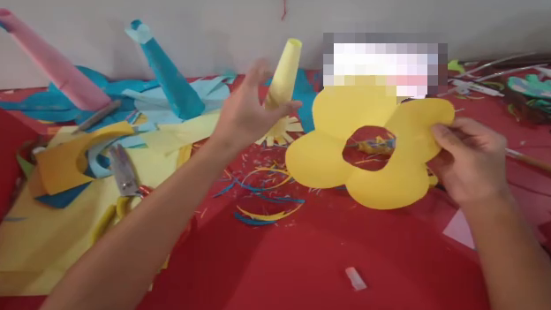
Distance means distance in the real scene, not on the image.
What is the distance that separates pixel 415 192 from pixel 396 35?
39.6 cm

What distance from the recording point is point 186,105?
47.9 centimetres

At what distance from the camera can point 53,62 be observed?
0.40 meters

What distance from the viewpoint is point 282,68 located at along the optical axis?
0.32m

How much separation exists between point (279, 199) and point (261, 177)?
54 millimetres

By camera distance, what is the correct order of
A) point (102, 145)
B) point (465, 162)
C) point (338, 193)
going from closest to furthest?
point (465, 162)
point (338, 193)
point (102, 145)

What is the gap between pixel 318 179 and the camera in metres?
0.35

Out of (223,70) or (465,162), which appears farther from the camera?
(223,70)

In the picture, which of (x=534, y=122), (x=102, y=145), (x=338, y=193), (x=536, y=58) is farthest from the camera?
(x=536, y=58)

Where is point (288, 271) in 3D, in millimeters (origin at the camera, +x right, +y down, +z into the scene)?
(15, 183, 330)

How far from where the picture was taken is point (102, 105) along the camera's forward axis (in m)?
0.51

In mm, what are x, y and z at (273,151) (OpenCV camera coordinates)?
(-3, -7, 452)

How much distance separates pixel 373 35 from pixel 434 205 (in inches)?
15.78

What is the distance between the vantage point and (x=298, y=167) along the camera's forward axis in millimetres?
352

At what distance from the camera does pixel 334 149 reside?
33.2 cm

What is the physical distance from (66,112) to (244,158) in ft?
1.14

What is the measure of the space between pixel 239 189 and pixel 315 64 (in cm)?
36.1

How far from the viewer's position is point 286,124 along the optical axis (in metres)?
0.48

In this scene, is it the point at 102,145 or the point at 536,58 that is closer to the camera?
the point at 102,145

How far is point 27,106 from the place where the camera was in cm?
49.7

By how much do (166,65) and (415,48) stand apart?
431 mm

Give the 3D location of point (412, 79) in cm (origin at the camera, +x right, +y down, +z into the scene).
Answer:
(25.1, -18.2, 51.4)

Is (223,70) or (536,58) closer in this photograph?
(223,70)
